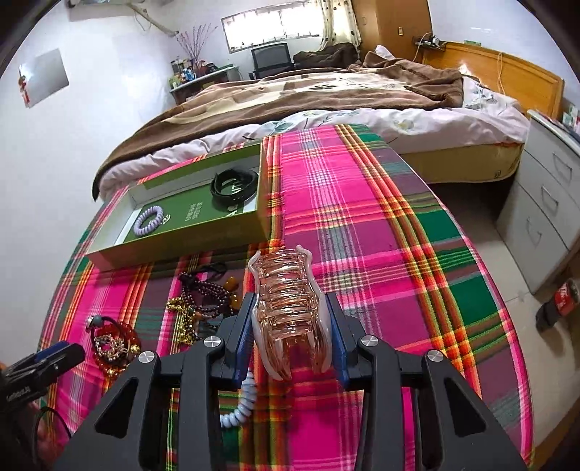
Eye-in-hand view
Measured from the camera, point (472, 195) is 84.3 centimeters away.
Comparing point (116, 119) and point (270, 168), the more distant object is point (116, 119).
Between point (270, 168) and point (305, 399), the distance is 26.8 centimeters.
Point (191, 296) sits 16.0 centimeters from the camera.
From the lens, point (218, 378) is about 6.4 centimeters away.
The picture puts point (305, 399) at a depth of 10.9 centimeters.
Point (472, 195) and point (218, 378) are 128.5 centimeters apart.
